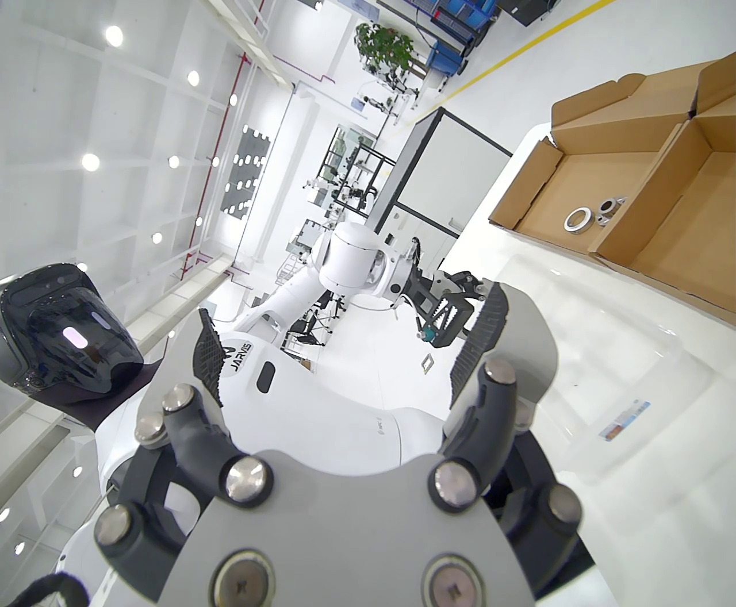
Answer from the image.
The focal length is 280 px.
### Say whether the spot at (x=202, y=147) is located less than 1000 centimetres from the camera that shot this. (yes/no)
yes

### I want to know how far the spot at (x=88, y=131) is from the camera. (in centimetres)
291.1 centimetres

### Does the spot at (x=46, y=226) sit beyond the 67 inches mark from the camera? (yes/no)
yes

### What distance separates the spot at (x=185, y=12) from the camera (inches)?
128.0 inches

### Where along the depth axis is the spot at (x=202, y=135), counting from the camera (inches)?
186.9 inches

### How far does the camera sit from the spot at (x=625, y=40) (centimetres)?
135.2 centimetres

